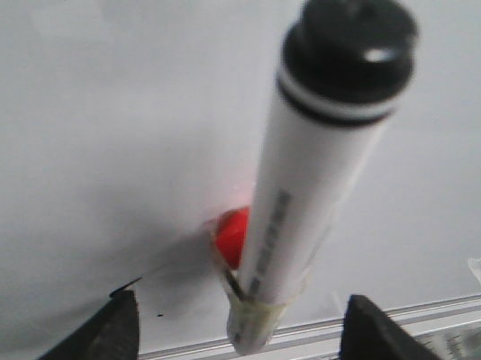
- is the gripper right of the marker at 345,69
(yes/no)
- no
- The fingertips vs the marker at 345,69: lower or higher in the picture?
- lower
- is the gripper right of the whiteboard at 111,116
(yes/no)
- yes
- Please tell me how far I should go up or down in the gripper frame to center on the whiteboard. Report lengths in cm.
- up 6 centimeters
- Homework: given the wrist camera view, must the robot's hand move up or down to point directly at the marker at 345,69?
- up
